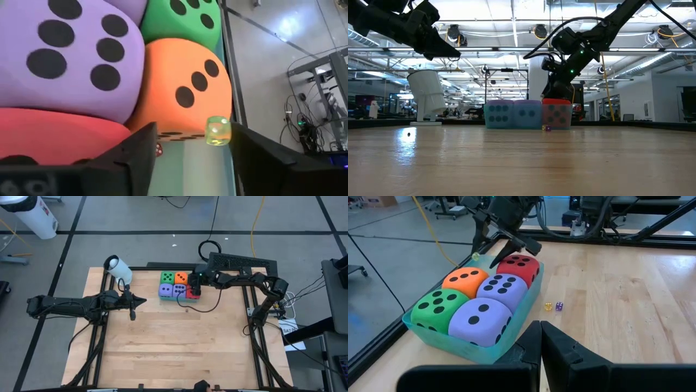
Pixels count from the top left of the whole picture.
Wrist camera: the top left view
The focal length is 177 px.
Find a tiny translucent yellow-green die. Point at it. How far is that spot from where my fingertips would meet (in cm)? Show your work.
Where the fingertips would meet: at (192, 129), depth ~ 10.9 cm
Tiny translucent yellow-green die: at (218, 132), depth ~ 9.6 cm
Forward = object depth - fingertip depth = 9.6 - 10.9 = -1.3 cm
Right of the fingertips ~ 1.3 cm
Down from the fingertips ~ 0.0 cm
Distance = sqrt(forward**2 + right**2 + down**2) = sqrt((-1.3)**2 + 1.3**2 + 0.0**2) = 1.8 cm
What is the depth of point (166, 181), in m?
0.182
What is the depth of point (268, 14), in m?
2.420
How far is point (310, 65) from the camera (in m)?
2.016
